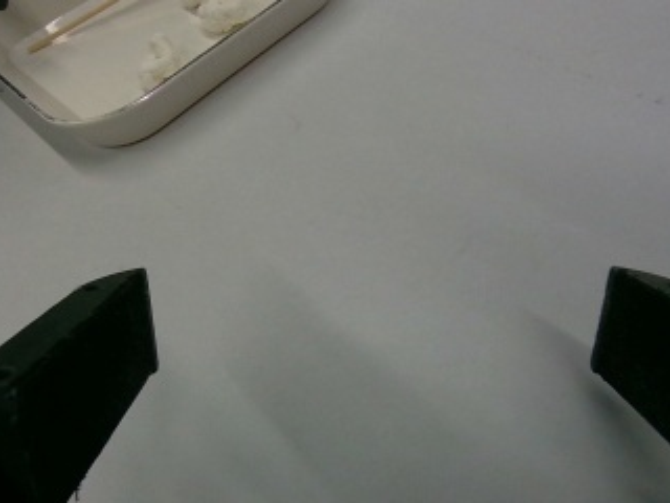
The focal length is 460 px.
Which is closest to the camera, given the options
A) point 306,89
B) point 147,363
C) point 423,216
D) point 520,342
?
point 147,363

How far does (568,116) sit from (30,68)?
9.70 inches

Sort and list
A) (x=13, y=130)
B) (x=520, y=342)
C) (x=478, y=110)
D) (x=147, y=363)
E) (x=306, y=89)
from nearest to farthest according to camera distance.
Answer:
1. (x=147, y=363)
2. (x=520, y=342)
3. (x=478, y=110)
4. (x=306, y=89)
5. (x=13, y=130)

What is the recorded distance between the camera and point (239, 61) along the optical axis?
18.8 cm

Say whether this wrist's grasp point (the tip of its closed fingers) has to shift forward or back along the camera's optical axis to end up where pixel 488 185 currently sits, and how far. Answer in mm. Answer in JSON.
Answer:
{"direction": "forward", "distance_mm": 24}

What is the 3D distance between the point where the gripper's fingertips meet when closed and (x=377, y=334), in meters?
0.01

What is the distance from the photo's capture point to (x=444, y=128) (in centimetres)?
15.2

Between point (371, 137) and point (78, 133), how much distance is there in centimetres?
10.7

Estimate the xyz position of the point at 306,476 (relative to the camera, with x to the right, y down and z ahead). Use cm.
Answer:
(-0.6, 4.9, 9.9)

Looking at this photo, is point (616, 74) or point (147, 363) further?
point (616, 74)

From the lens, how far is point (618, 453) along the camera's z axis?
0.301ft

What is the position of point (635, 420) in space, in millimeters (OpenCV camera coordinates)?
(62, 35, 95)

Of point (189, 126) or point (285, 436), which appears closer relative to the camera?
point (285, 436)

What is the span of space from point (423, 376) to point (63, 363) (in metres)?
0.07

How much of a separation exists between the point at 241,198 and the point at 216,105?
0.179 feet

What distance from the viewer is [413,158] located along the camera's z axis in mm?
147

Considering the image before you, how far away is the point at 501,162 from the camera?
0.14m

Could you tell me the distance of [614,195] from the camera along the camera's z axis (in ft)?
0.41

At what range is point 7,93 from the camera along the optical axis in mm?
218

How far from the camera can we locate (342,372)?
0.365ft

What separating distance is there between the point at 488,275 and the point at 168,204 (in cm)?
10.6

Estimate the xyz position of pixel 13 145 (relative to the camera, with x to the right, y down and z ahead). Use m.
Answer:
(-0.138, -0.045, 0.192)

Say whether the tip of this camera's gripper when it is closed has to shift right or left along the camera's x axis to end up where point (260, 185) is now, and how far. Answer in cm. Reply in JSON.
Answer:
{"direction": "left", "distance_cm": 3.2}

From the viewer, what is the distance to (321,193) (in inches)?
5.72

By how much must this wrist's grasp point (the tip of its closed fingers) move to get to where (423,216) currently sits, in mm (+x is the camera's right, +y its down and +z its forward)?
(18, -17, 21)

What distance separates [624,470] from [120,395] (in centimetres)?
9.6

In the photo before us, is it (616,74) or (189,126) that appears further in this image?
(189,126)
